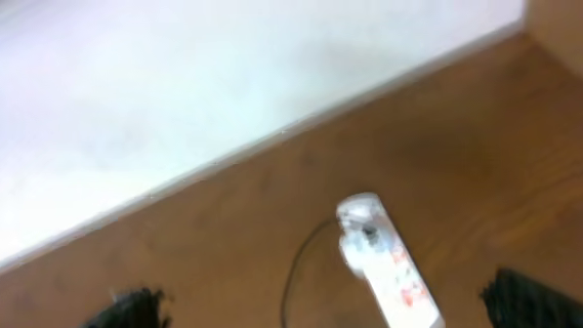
Relative to the jaws, the side-to-side position of the socket at column 391, row 272 is 0.110 metres to the right.
Depth-wise, along the approach, the socket at column 391, row 272 lies in front of the fingers by 0.299 metres.
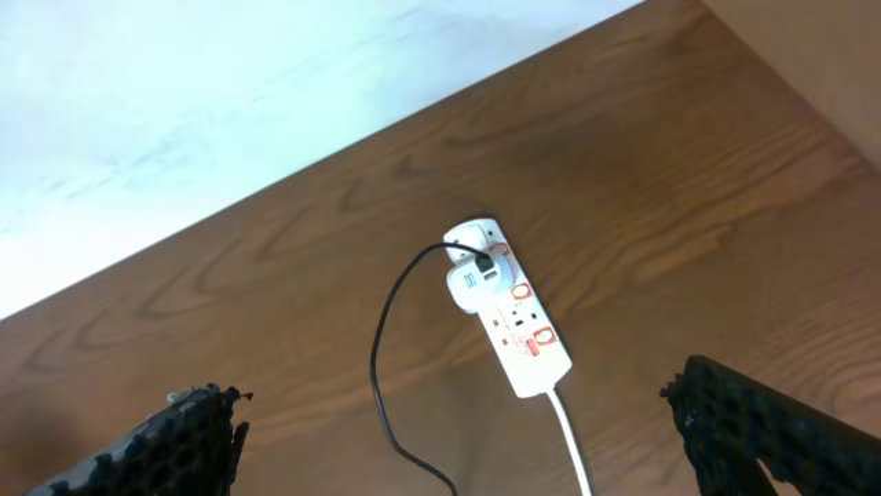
Relative to the jaws, the side-to-side position of the socket at column 512, row 316 is 0.081 metres to the right.
Depth-wise, along the approach, the socket at column 512, row 316 lies in front of the fingers by 0.343 metres.
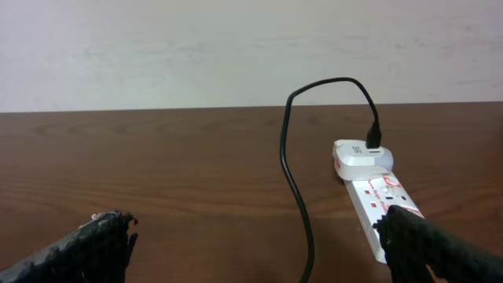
Relative to the jaws, the side-to-side position of the white adapter at column 361, row 154 is 0.145 metres to the right.
Depth-wise, along the approach, the white adapter at column 361, row 154 lies in front of the fingers by 0.224 metres.
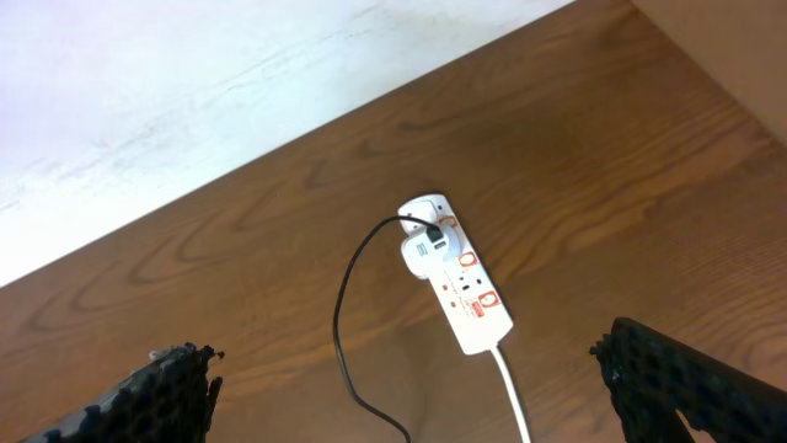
Relative to the jaws, the side-to-side position of the charger at column 426, row 251 is 0.041 metres to the right.
Depth-wise, along the approach, the socket at column 458, row 286 lies in front of the fingers by 0.339 metres.
